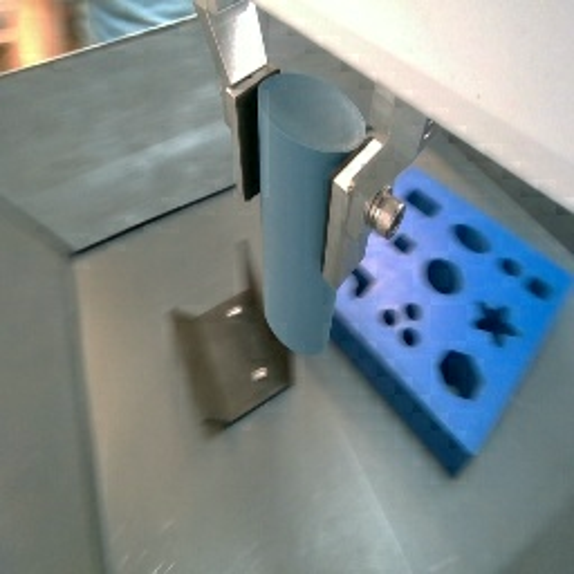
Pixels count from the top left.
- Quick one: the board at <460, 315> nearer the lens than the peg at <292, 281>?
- No
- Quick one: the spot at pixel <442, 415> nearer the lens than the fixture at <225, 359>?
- Yes
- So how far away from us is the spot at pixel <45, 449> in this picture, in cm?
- 34.2 cm
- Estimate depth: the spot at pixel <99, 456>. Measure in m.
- 0.372 m
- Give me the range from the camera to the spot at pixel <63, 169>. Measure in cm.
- 50.8 cm
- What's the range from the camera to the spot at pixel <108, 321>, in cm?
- 45.8 cm
